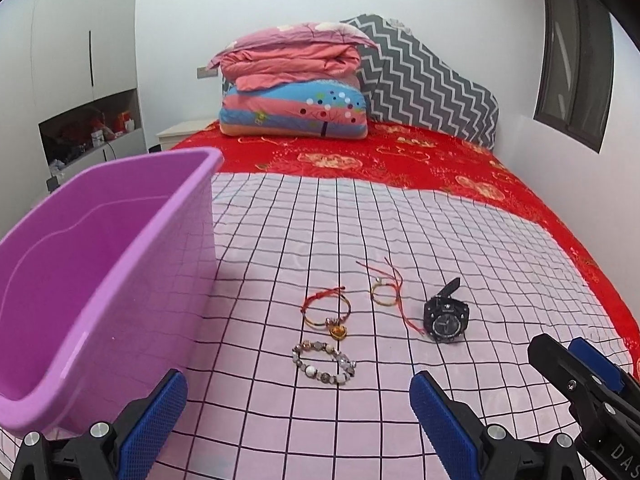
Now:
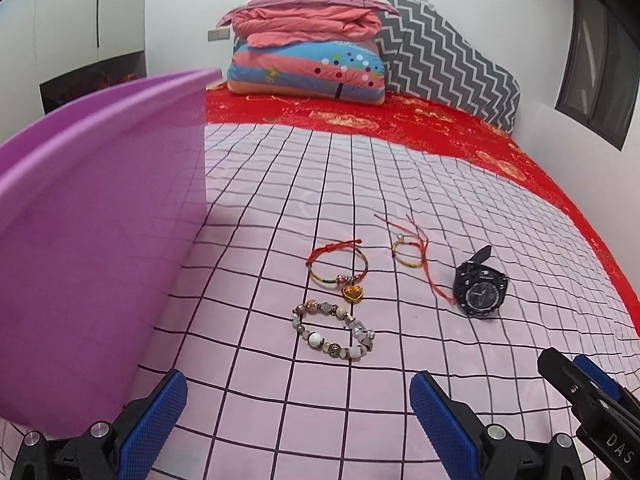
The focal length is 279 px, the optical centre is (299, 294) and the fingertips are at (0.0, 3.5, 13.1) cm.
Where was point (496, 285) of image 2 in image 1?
[457, 315]
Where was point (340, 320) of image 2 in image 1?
[329, 354]
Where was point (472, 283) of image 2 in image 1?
[436, 316]
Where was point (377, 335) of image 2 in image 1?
[358, 364]
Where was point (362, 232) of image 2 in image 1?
[346, 278]
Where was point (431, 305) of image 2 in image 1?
[403, 336]
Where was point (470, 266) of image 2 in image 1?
[438, 299]
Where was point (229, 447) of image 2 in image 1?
[251, 453]
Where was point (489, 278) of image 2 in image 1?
[450, 311]
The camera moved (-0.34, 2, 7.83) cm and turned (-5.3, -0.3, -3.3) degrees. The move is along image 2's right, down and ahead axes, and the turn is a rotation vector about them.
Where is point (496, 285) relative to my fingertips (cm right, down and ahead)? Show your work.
Match in image 1: (457, 315)
Lens distortion: too large to triangulate
Depth by eye ≈ 24.2 cm
Right of the camera ≈ 21.1 cm
Down from the camera ≈ -0.9 cm
From the fingertips = (right, down, depth) − fingertips = (21.1, -0.9, 24.2) − (0.0, 3.5, 13.1) = (21.1, -4.4, 11.1) cm
Between the fingers? no
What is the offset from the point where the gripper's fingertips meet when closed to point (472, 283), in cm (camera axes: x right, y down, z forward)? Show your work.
Match in image 1: (436, 316)
Lens distortion: too large to triangulate
Depth by eye ≈ 25.5 cm
Right of the camera ≈ 18.4 cm
Down from the camera ≈ -1.1 cm
From the fingertips = (right, down, depth) − fingertips = (18.4, -1.1, 25.5) − (0.0, 3.5, 13.1) = (18.4, -4.6, 12.4) cm
Between the fingers? no
